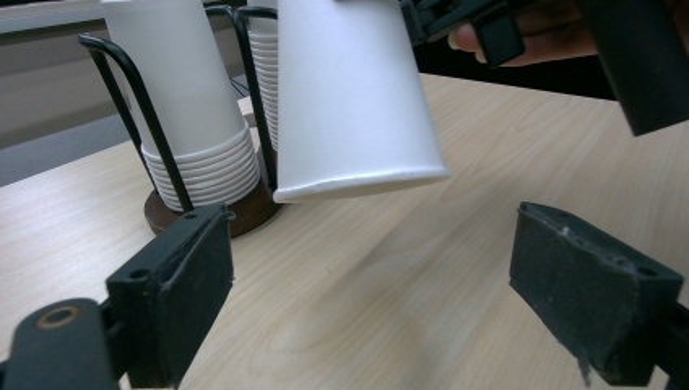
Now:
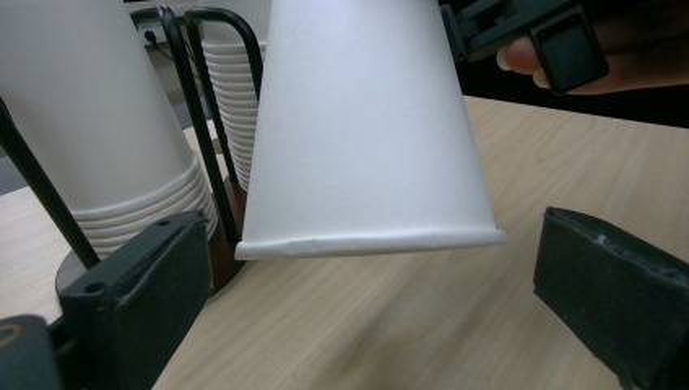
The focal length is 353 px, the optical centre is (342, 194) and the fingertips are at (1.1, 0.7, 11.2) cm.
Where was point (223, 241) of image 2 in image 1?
[266, 187]
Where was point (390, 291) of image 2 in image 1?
[395, 220]
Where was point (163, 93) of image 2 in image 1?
[224, 72]
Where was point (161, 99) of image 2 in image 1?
[223, 76]
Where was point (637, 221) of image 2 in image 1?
[586, 173]
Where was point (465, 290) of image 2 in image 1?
[450, 218]
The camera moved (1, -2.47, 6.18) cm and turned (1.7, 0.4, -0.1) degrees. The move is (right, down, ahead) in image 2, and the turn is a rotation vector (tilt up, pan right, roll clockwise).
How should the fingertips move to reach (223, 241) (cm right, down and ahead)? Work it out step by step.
Same point in image 1: (266, 187)
Lens distortion: small
With the camera's turn undone = (266, 187) rotated by (-1.7, -0.4, 0.1) degrees = (263, 197)
Disparity in y = 197 - 241 = -44 px
Pixels from centre = 197 - 194 = 3 px
Depth = (focal length * move down - pixels from centre * move ahead) / disparity = (353 * (-2.47) - 3 * 6.18) / (-44) = (-871.91 - 18.54) / (-44) = -890.45 / (-44) = 20.2 cm
Right of the camera = (x - centre x) * depth / focal length = (223 - 342) * 20.2 / 353 = -6.8 cm
Down from the camera = (y - centre y) * depth / focal length = (241 - 194) * 20.2 / 353 = 2.7 cm
From the fingertips = (right, down, depth) - fingertips = (-6.8, 2.7, 20.2) - (1.1, 0.7, 11.2) = (-7.9, 2.0, 9.0) cm
Between the fingers? no
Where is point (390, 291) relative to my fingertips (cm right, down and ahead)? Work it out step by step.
Same point in image 1: (395, 220)
Lens distortion: small
With the camera's turn undone = (395, 220) rotated by (-1.7, -0.4, 0.1) degrees = (393, 231)
Disparity in y = 231 - 291 = -60 px
Pixels from centre = 231 - 194 = 37 px
Depth = (focal length * move down - pixels from centre * move ahead) / disparity = (353 * (-2.47) - 37 * 6.18) / (-60) = (-871.91 - 228.66) / (-60) = -1100.57 / (-60) = 18.3 cm
Right of the camera = (x - centre x) * depth / focal length = (390 - 342) * 18.3 / 353 = 2.5 cm
Down from the camera = (y - centre y) * depth / focal length = (291 - 194) * 18.3 / 353 = 5.0 cm
From the fingertips = (right, down, depth) - fingertips = (2.5, 5.0, 18.3) - (1.1, 0.7, 11.2) = (1.4, 4.3, 7.1) cm
Between the fingers? no
